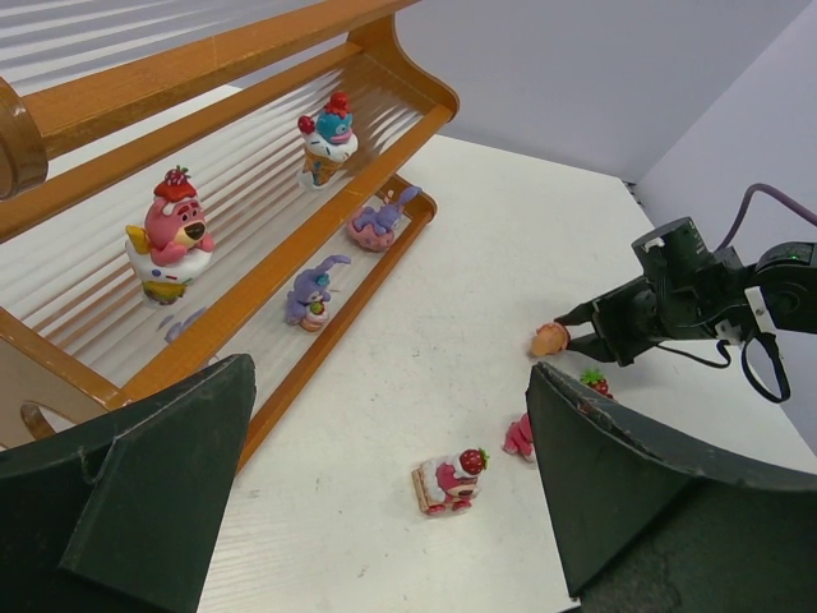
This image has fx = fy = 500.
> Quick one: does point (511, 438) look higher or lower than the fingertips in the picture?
lower
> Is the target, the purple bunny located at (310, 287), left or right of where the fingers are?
left
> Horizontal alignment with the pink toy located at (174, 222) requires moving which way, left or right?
left
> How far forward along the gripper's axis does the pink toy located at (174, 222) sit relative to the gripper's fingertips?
10.2 cm
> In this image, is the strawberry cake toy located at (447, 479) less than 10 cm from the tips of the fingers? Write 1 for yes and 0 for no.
0
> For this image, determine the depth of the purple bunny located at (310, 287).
46.9 cm
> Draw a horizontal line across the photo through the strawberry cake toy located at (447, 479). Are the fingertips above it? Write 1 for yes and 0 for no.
1
